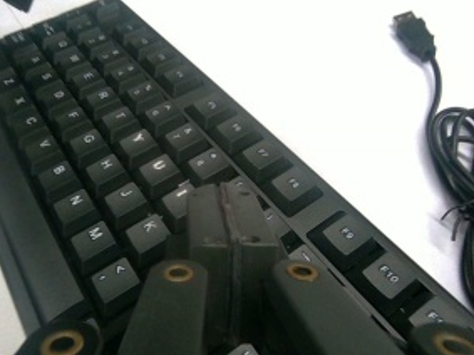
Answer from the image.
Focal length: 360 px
Q: Give me the width of the plug at [414, 36], please.
A: Best guess: 0.017 m.
Q: Which is closer to the camera if you compare the plug at [414, 36] and the keyboard at [97, 128]?
A: The keyboard is closest.
